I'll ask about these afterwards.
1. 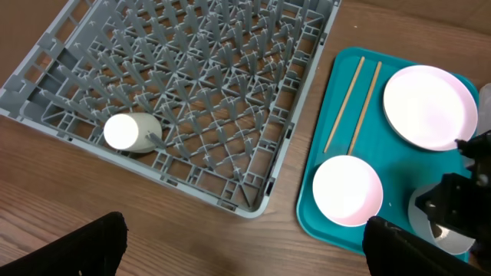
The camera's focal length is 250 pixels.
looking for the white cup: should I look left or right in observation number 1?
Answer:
left
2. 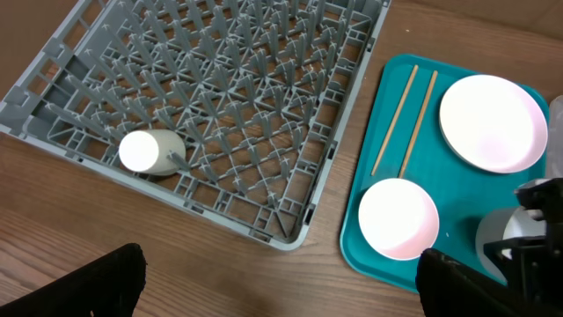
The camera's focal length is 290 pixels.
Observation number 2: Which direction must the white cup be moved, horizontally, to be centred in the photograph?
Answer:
right
